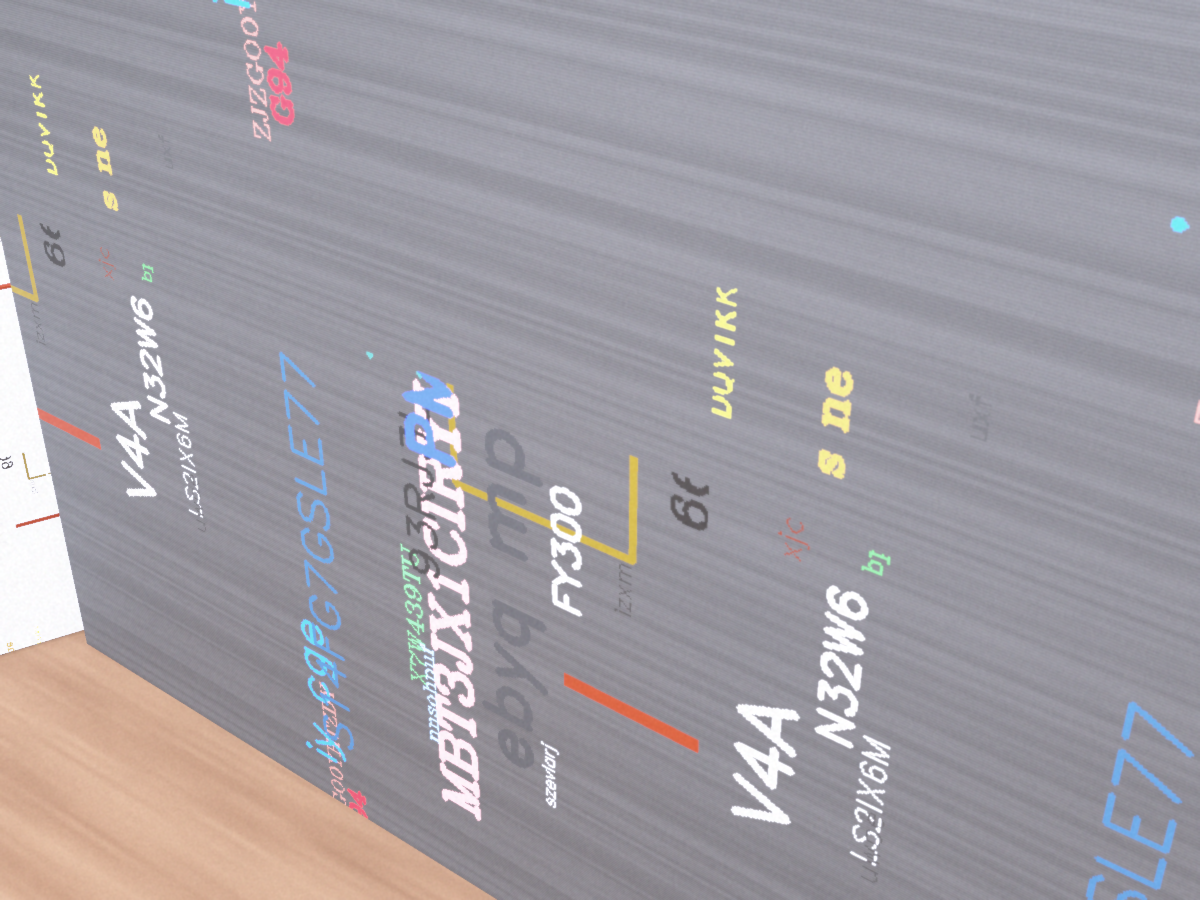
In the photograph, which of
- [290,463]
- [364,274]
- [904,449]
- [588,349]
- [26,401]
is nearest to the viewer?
[904,449]

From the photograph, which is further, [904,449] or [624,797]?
[624,797]

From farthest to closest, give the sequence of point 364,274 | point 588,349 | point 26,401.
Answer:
1. point 26,401
2. point 364,274
3. point 588,349

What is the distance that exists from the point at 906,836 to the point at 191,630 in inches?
6.67

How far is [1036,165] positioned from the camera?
0.533 ft

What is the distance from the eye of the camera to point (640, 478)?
8.64 inches

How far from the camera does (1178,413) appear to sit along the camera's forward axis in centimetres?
16.4

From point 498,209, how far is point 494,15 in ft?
0.09

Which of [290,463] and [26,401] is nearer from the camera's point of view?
[290,463]

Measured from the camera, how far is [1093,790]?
0.627 feet

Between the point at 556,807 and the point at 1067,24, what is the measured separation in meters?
0.16

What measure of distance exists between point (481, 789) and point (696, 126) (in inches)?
5.50

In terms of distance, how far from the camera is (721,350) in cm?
20.0

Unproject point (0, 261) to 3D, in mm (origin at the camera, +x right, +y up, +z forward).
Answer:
(-128, 40, 327)

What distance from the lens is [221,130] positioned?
0.813ft

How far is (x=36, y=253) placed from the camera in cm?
30.1

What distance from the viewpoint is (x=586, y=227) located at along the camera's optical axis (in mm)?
206

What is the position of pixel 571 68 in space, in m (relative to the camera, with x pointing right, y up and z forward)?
(-0.004, 0.049, 0.197)

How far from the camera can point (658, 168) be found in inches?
7.66

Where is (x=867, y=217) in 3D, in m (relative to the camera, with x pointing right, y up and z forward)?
(0.031, 0.027, 0.178)

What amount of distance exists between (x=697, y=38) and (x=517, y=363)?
0.06 meters

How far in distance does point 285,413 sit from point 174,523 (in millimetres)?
55
